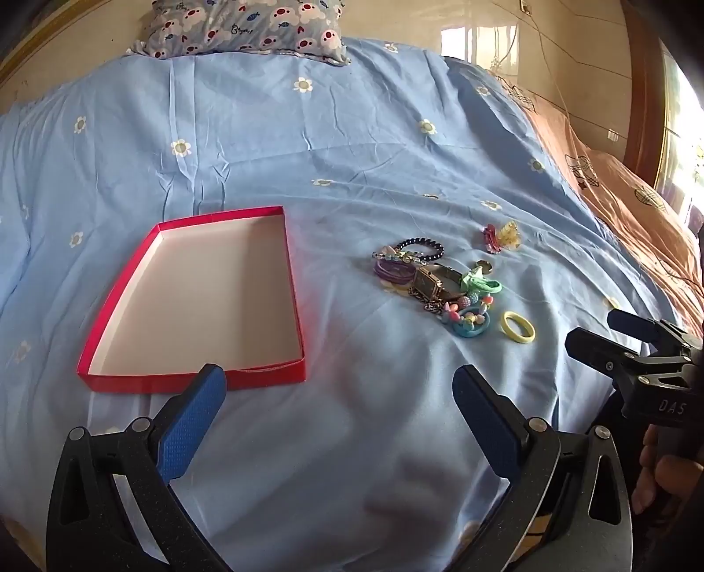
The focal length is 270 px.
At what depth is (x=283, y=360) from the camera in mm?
213

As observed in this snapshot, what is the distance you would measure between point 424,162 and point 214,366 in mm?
627

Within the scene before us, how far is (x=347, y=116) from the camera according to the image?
0.56 metres

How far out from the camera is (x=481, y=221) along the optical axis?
387mm

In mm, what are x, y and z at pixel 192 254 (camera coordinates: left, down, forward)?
(202, -48, 334)

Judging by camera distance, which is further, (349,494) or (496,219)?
(496,219)

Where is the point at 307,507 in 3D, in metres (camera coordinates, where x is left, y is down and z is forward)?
(0.019, 0.129, 0.121)

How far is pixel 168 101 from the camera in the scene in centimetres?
40.9

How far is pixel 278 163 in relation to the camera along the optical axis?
1.744 ft

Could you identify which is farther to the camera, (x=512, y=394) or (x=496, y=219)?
(x=496, y=219)

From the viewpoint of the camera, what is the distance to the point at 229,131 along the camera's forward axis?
497 mm

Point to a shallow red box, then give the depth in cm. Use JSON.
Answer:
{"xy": [131, 281], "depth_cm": 26.8}

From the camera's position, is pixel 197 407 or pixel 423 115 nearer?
pixel 197 407

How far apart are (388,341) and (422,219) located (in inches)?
9.40

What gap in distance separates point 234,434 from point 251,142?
0.57m

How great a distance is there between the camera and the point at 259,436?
0.526 ft

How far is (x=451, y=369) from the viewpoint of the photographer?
0.616 feet

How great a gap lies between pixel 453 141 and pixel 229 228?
59.1 cm
